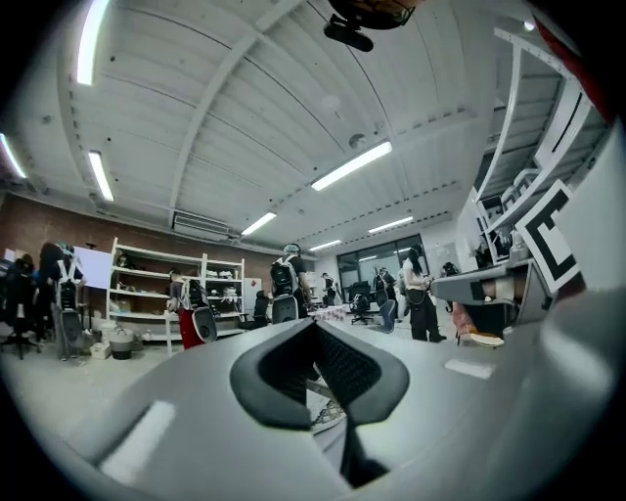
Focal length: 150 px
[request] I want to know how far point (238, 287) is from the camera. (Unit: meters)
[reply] 3.699 meters
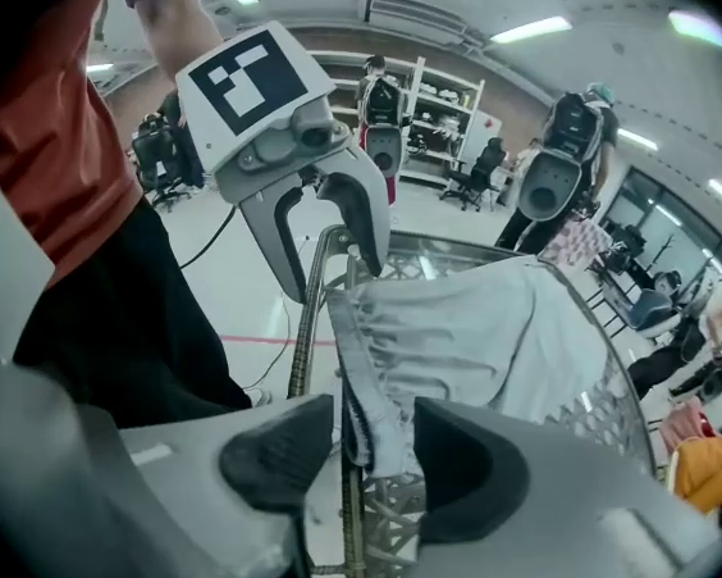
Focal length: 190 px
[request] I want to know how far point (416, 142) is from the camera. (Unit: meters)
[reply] 2.757 meters
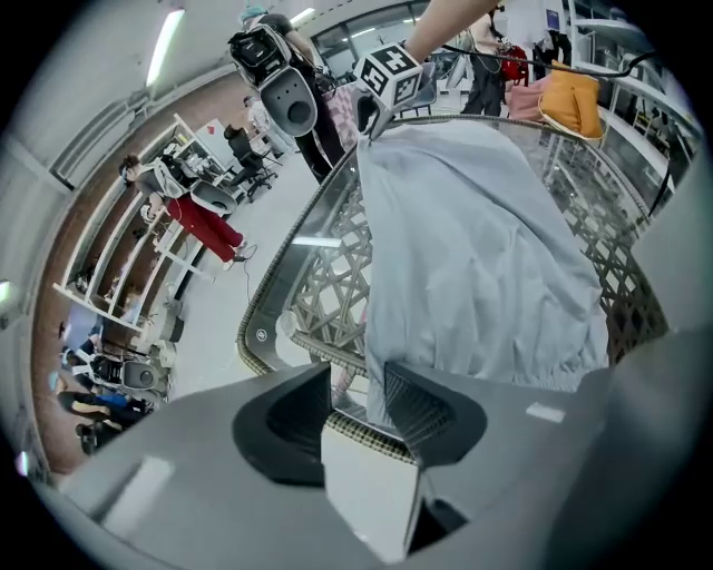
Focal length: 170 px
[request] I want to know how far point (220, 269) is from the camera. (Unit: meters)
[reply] 1.784 meters
